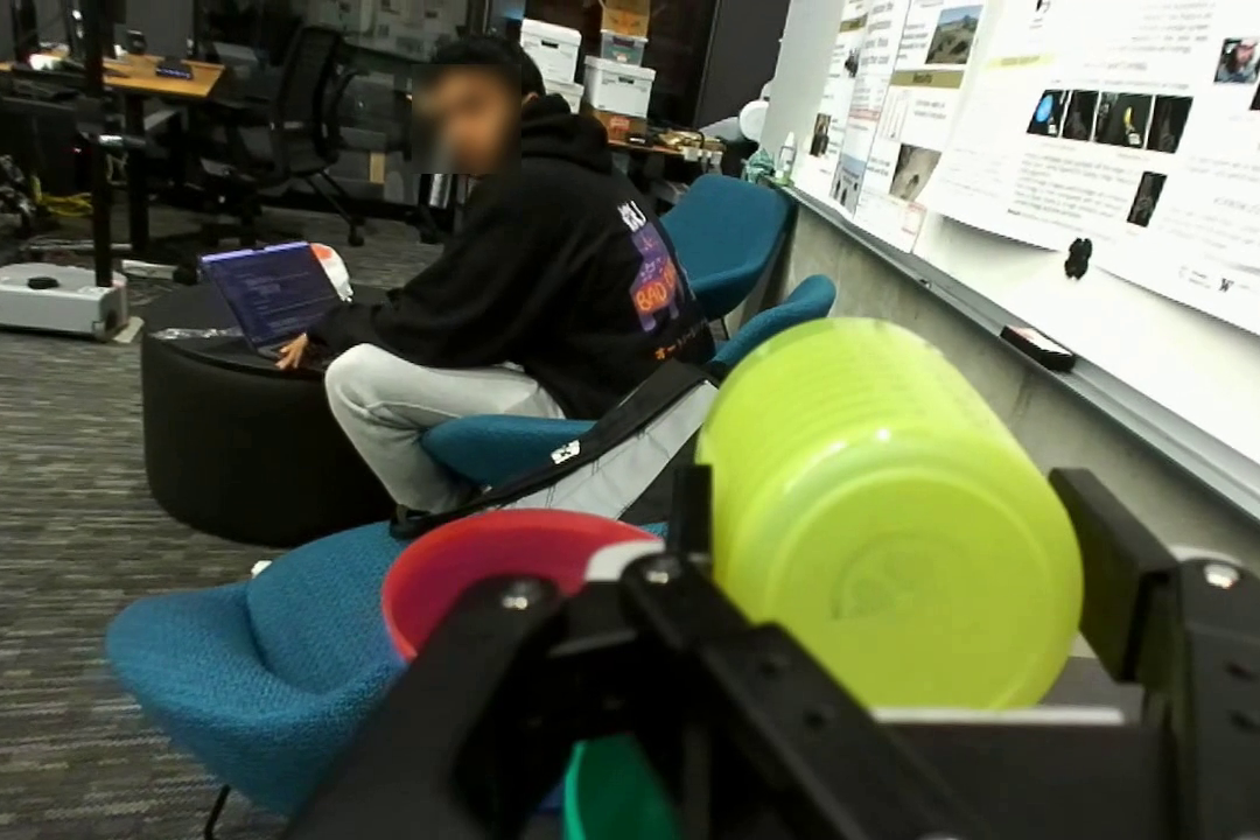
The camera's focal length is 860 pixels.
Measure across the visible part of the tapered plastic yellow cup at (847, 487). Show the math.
Physical span ≈ 8.9 cm
Edges: (733, 373), (1048, 688)
Apparent span = sqrt((1048 - 733)^2 + (688 - 373)^2) = 445 px
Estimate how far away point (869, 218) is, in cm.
208.3
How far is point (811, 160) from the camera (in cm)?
276.9
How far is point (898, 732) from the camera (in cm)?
9.2
